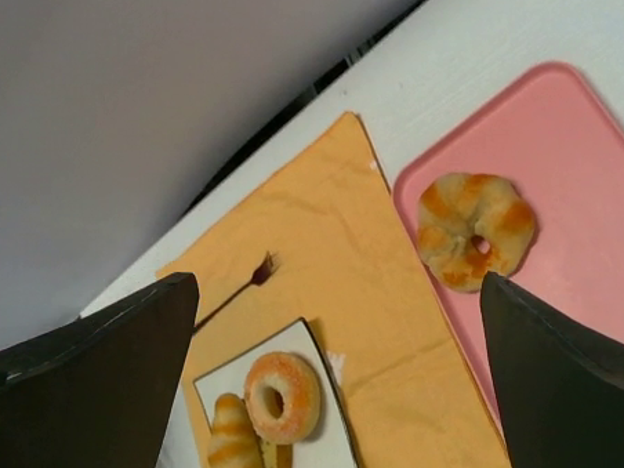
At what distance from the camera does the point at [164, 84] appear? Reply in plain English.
The estimated depth of the point at [164, 84] from the camera is 61.8 cm.
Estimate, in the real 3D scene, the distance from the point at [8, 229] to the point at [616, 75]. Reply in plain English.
The direct distance between the point at [8, 229] and the point at [616, 75] works out to 75.7 cm.
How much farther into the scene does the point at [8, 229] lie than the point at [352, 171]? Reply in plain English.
Compared with the point at [352, 171], the point at [8, 229] is farther from the lens by 13.5 cm.
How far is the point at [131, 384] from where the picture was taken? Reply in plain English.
The point at [131, 384] is at a depth of 11.0 cm.
